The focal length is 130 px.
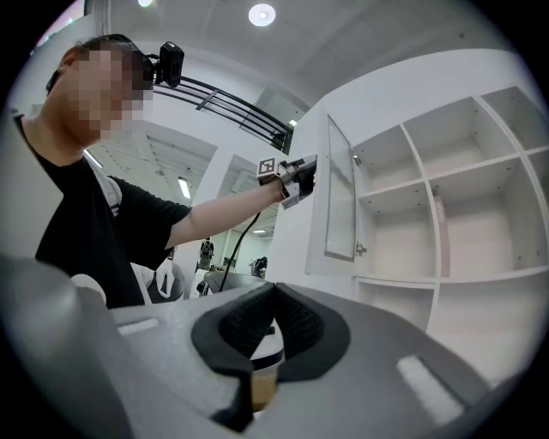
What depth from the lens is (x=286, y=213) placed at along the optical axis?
151.7 centimetres

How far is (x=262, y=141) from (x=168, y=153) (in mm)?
1890

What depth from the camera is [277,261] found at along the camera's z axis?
1348mm

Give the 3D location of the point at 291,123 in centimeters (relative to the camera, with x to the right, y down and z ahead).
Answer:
(49.6, -289.7, 339.6)

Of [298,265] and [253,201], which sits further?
[298,265]

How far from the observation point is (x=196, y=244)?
1.173 metres

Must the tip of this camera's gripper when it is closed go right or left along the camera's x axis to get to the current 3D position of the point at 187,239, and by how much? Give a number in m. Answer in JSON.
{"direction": "left", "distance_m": 0.233}

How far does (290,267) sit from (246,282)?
1.527ft

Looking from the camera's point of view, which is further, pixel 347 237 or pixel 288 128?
pixel 288 128

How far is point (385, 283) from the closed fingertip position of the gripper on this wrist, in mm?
449

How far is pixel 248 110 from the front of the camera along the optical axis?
198.8cm

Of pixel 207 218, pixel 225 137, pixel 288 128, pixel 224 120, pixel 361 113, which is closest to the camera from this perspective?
pixel 207 218

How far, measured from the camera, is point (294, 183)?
1.130 feet

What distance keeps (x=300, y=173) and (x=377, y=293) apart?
2.151ft

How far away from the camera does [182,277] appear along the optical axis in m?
0.655

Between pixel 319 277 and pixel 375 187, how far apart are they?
686 mm

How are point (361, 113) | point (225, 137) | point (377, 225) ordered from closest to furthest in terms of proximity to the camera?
point (377, 225), point (361, 113), point (225, 137)

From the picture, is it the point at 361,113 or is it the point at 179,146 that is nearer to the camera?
the point at 361,113

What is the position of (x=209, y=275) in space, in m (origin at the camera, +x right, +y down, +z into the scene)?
(-0.479, 0.422, 0.850)

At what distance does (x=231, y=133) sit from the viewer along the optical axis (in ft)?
4.870

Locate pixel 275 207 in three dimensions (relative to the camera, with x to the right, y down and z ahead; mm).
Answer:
(25, -281, 3448)

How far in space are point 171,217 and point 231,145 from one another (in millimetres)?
1530

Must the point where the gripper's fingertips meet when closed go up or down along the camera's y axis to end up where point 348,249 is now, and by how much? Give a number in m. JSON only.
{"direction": "down", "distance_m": 0.053}

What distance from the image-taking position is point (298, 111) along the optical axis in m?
3.003

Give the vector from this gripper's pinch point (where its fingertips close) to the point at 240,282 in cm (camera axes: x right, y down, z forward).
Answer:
(-21.6, 36.6, 67.4)

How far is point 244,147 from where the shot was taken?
5.115ft

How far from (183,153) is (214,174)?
137.4 cm
